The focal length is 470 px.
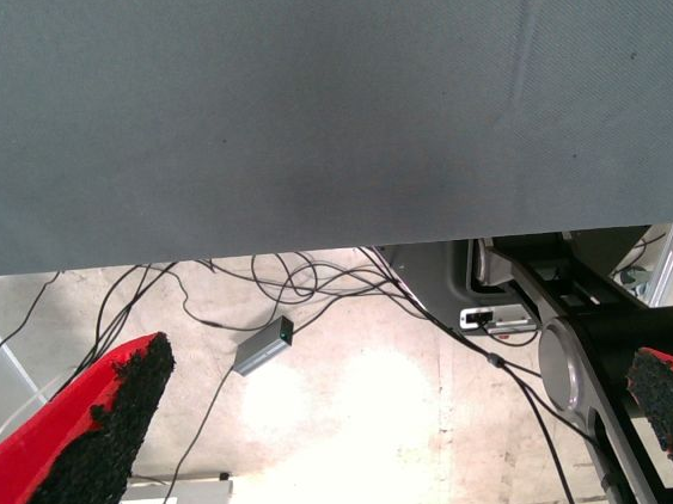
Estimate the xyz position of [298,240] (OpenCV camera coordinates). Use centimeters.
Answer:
(-1.9, -0.6, 23.4)

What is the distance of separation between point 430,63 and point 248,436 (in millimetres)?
1819

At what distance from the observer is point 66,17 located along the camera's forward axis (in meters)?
0.18

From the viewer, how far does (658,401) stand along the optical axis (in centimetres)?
8.6

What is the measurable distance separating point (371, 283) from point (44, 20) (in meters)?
1.21

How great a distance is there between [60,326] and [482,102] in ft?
4.96

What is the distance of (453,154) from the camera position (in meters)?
0.21

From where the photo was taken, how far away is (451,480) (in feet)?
6.43

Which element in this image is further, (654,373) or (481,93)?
(481,93)

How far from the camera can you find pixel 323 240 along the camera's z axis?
0.23m

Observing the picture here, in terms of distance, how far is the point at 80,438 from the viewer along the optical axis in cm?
6.7

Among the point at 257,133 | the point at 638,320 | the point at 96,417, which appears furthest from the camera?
the point at 638,320

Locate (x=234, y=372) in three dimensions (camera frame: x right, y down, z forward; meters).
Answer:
(-0.338, 0.402, 1.575)

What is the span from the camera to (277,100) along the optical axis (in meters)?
0.20

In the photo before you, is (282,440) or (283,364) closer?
(283,364)

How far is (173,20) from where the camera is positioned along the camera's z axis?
0.18 metres

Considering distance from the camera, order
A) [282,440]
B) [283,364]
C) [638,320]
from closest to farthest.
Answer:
[638,320] < [283,364] < [282,440]

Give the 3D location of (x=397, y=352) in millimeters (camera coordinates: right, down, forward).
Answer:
(200, 330, 1516)

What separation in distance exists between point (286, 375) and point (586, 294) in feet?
3.59

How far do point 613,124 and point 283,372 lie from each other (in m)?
1.48

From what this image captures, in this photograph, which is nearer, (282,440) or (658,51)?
(658,51)

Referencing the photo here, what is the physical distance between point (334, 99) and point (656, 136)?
0.15 m

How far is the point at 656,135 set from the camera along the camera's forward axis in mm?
202
